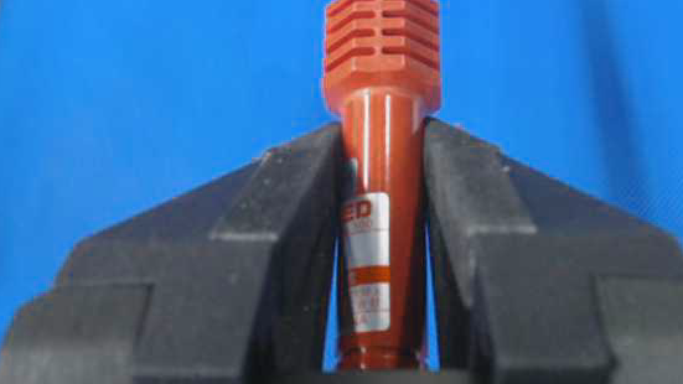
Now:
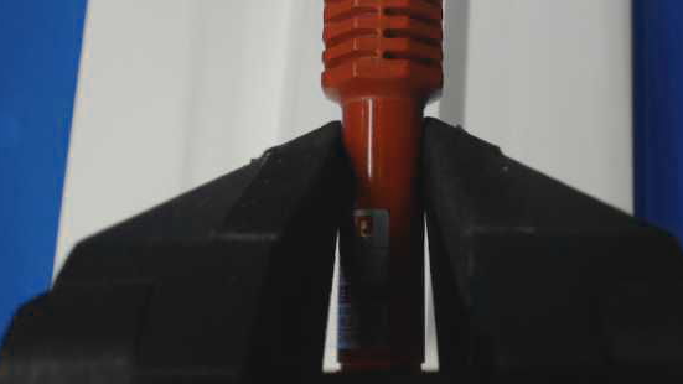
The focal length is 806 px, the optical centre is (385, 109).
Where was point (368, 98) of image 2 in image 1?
moved
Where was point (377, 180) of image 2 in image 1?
moved
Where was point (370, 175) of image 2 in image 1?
moved
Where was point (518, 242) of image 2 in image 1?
on the gripper
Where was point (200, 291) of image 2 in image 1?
on the gripper
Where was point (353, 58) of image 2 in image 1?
moved
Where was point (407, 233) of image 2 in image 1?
moved
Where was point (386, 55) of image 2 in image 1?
moved
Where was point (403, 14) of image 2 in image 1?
moved
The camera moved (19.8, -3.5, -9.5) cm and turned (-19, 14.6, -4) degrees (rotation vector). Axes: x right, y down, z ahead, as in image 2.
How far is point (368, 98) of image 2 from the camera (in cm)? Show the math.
Match in image 1: it moved, so can't triangulate
Estimated depth ≈ 14.8 cm
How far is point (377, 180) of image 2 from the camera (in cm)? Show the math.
Match in image 1: it moved, so can't triangulate
Estimated depth ≈ 14.4 cm
